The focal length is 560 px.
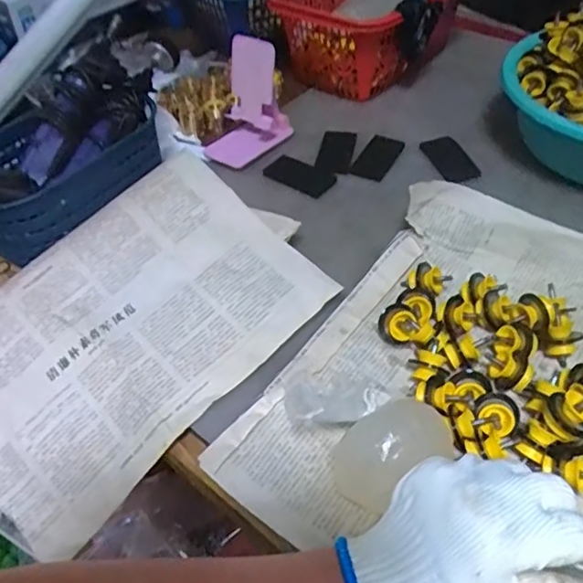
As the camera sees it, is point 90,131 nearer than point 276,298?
No

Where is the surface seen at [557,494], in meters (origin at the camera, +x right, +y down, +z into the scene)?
(0.150, 0.115, 0.316)

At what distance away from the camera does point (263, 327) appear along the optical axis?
48.7 centimetres

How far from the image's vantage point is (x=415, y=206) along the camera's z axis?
1.784ft

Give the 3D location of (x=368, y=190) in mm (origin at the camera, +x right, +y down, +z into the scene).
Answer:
(87, -114, 631)

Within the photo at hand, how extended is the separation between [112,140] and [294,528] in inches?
16.42

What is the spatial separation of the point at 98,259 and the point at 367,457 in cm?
30.6

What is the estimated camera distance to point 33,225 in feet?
1.743

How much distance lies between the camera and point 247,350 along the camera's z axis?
0.476 m

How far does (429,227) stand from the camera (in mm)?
555

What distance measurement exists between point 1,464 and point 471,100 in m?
0.692

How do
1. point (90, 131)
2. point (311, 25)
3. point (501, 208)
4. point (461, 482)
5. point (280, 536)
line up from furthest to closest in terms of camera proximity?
point (311, 25) > point (90, 131) > point (501, 208) > point (280, 536) > point (461, 482)

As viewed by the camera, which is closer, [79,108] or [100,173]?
[100,173]

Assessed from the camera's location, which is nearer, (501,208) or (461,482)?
(461,482)

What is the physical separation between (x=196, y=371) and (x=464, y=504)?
245 millimetres

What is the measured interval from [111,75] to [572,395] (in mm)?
553

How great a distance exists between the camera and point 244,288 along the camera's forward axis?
510mm

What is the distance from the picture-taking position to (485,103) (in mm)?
748

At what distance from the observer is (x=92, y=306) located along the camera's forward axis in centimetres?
50.9

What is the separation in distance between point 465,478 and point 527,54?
20.40 inches

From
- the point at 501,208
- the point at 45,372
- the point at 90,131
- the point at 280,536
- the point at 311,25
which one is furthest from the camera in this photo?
the point at 311,25

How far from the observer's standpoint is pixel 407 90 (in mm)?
783

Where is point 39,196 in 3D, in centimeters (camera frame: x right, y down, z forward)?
(-23.5, -8.9, 52.3)
